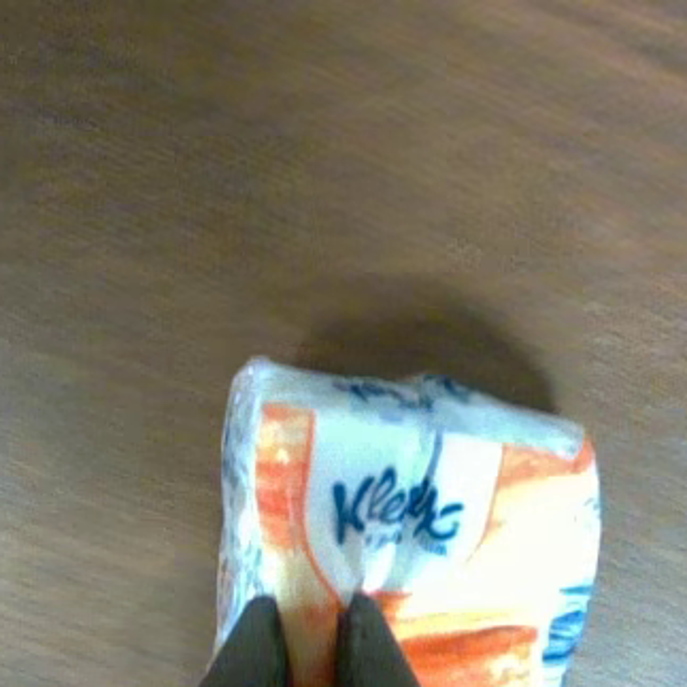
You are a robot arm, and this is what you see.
From the fingertips, the distance to the soft orange-and-white tissue pack comes to 0.027 metres.
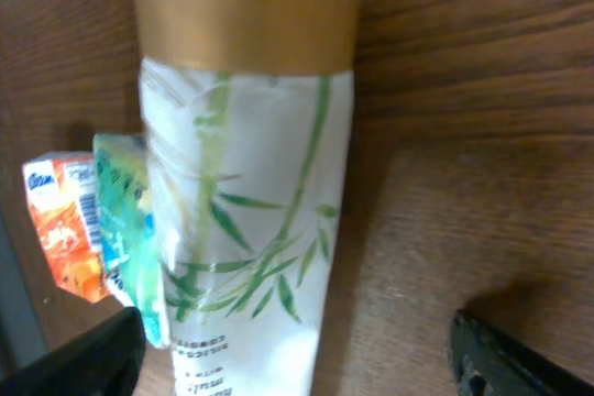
From the fingertips, the distance to the green packet comes to 0.066 metres.
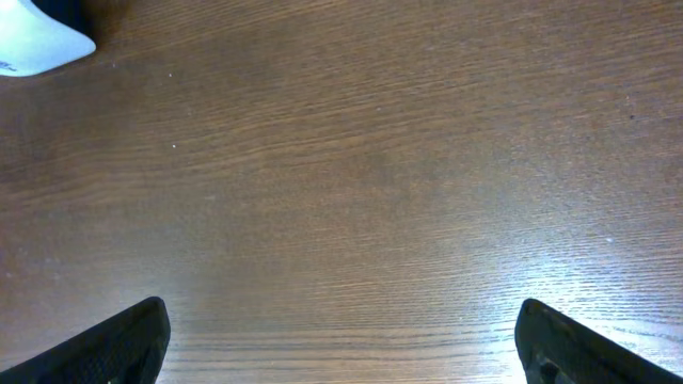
From the fingertips, the distance to the white barcode scanner comes to 0.287 metres.
